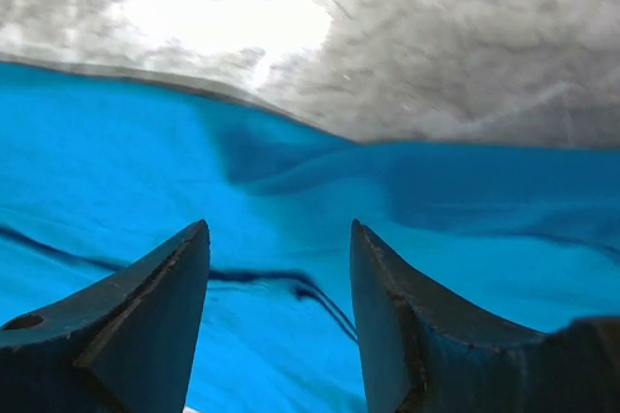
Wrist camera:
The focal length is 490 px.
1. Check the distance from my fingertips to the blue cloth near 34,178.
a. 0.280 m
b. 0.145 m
b.
